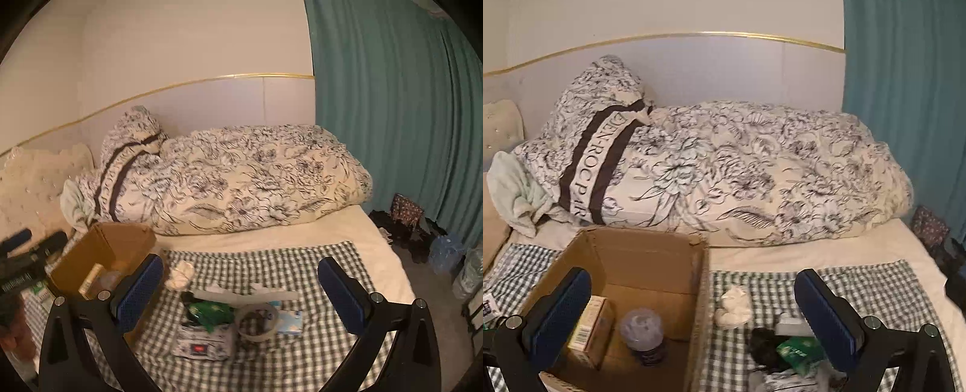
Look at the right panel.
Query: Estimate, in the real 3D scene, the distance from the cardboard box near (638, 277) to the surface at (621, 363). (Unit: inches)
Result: approx 6.8 in
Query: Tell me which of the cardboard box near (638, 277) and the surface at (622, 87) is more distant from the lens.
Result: The farther one is the surface at (622, 87).
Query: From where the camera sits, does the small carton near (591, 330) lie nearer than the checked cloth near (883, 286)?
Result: yes
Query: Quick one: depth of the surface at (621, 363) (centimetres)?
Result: 30.1 cm.
